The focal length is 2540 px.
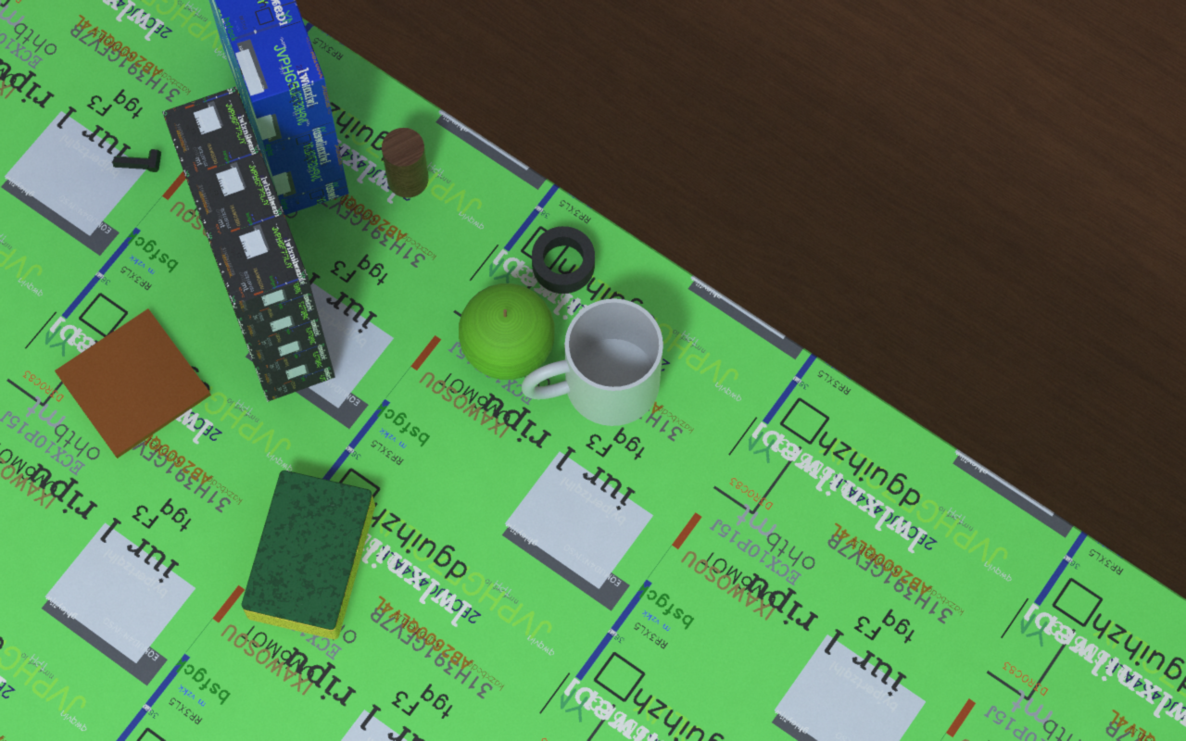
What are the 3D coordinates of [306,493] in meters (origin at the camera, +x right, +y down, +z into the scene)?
(-0.216, 0.093, 1.918)

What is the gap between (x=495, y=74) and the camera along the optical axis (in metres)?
3.016

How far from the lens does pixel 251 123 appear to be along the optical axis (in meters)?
2.028

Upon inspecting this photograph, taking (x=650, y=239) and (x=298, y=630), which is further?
(x=650, y=239)

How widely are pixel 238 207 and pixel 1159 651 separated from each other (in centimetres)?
76.3

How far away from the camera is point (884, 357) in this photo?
2897mm

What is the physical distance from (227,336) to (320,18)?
1113 mm

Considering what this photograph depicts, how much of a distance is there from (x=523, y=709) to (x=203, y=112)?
50.1cm

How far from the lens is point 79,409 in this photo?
1.979 meters

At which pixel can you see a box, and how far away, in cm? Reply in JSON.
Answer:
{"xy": [283, 98], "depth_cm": 185.1}

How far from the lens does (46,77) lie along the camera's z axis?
2.075 m

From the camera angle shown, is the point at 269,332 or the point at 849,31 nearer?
the point at 269,332

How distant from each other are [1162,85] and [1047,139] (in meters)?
0.157

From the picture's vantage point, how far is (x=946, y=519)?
195.2 cm

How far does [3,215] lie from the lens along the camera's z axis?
2.034 m

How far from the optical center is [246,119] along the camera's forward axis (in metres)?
1.833

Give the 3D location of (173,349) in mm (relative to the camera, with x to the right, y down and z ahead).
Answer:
(-328, -16, 1989)

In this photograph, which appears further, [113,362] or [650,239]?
[650,239]
